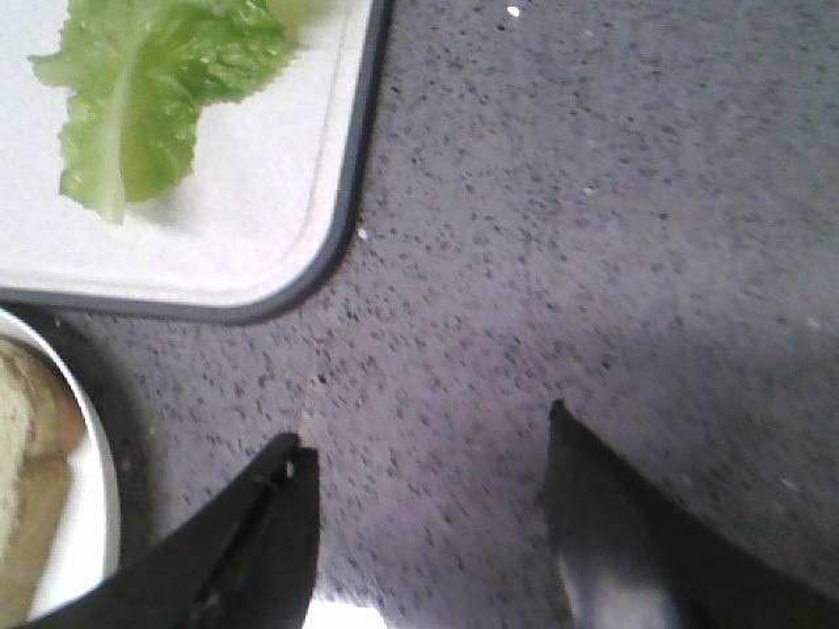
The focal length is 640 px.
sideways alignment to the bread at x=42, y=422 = left: 5.0 inches
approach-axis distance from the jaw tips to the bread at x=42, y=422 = 3.5 inches
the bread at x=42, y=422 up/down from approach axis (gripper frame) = down: 1.7 inches
